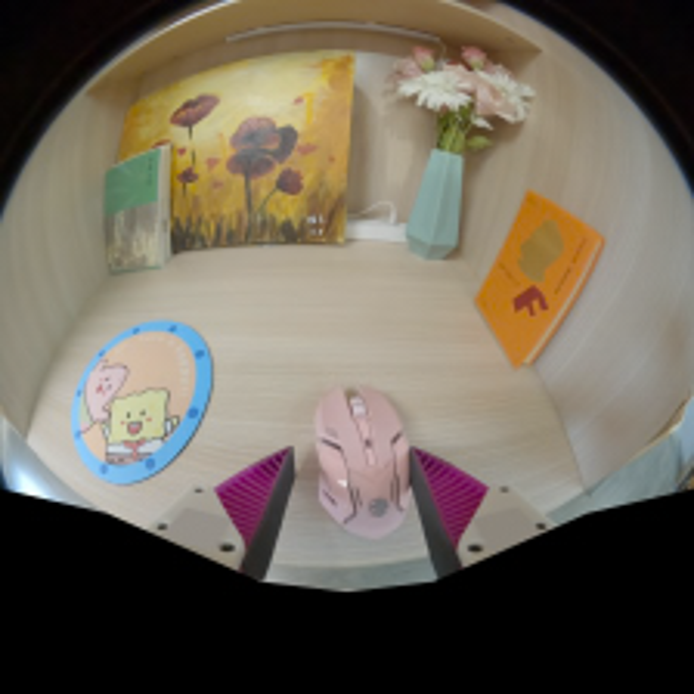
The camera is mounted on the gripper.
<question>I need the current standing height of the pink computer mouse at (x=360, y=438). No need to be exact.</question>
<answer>approximately 4 centimetres</answer>
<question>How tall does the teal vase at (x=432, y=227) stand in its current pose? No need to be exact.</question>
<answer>approximately 19 centimetres</answer>
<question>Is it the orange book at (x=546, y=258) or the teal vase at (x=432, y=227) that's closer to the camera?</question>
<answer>the orange book</answer>
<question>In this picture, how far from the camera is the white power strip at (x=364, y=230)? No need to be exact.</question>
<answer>approximately 48 centimetres</answer>
